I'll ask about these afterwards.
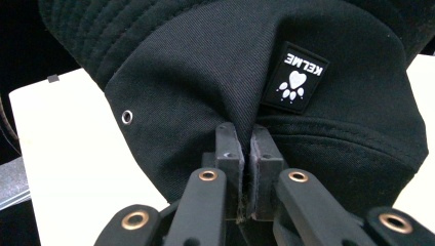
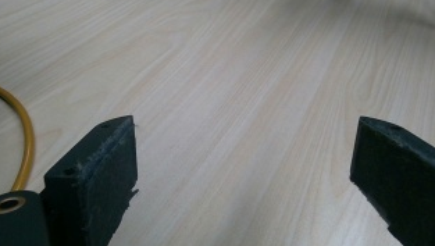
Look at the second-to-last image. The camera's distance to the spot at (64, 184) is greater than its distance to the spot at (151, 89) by 13.3 centimeters.
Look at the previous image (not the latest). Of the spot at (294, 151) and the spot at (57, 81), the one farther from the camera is the spot at (57, 81).
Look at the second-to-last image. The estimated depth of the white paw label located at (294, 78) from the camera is 9.8 centimeters.
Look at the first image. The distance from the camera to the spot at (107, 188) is 23.4 centimeters.
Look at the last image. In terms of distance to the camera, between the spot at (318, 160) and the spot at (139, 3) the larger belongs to the spot at (139, 3).
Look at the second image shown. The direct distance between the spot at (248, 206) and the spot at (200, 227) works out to 3.0 centimeters.
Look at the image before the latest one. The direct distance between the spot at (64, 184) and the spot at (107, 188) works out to 5.6 centimeters.
